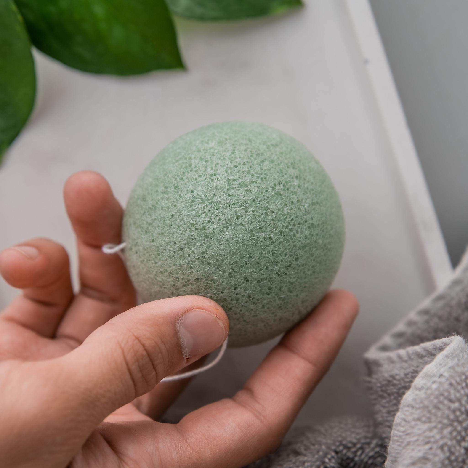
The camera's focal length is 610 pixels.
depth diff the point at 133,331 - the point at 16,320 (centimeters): -7
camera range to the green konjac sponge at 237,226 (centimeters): 20
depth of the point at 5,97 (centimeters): 27
